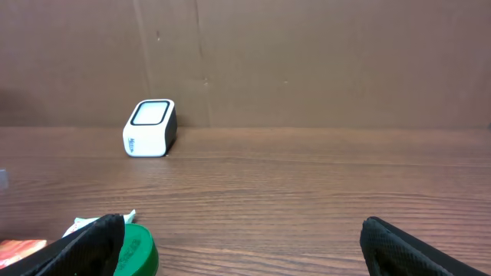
If I push the green-lidded jar seen at (139, 254) from its left side, will it move toward the centre or away from the centre of the photo?
A) away from the centre
B) toward the centre

B

Would the left-right distance between the red pasta packet seen at (16, 249) and the green-lidded jar seen at (139, 254) start shrinking if the red pasta packet seen at (16, 249) rolled toward the left of the picture?
A) no
B) yes

A

